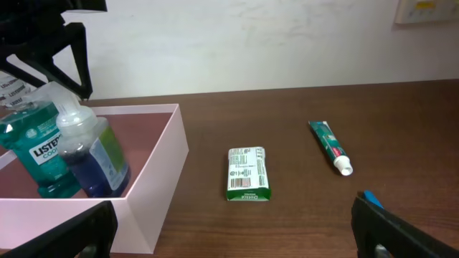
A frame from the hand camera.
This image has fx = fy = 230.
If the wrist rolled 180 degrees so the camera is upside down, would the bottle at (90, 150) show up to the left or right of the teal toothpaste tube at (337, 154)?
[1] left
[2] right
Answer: 2
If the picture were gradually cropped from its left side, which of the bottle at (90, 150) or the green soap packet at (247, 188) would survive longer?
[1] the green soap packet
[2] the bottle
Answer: 1
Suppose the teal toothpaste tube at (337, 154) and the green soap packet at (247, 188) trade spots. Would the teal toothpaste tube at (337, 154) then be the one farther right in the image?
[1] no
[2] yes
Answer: 1
